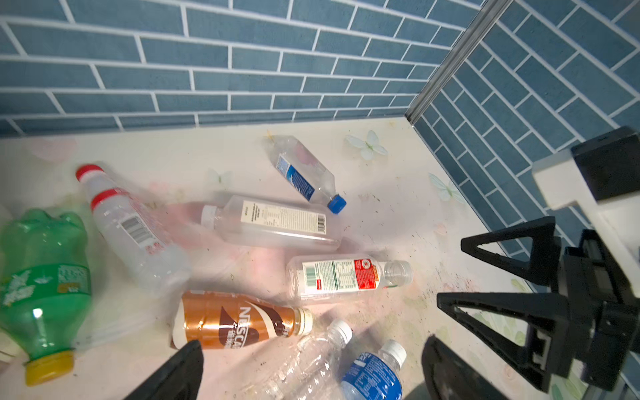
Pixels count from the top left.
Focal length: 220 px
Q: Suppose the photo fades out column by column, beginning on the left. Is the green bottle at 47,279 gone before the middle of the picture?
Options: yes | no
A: yes
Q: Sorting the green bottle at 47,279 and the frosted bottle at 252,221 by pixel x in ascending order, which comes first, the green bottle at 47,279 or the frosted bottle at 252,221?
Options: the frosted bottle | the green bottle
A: the green bottle
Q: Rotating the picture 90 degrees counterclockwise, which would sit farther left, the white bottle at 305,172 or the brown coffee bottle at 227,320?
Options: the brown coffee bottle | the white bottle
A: the white bottle
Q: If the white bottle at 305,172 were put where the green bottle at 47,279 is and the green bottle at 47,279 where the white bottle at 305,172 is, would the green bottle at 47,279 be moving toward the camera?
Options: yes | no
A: no
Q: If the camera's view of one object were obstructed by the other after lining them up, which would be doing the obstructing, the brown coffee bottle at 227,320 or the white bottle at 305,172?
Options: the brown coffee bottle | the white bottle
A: the brown coffee bottle
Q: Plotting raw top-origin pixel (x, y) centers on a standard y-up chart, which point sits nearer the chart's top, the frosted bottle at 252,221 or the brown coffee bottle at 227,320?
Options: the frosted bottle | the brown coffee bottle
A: the brown coffee bottle
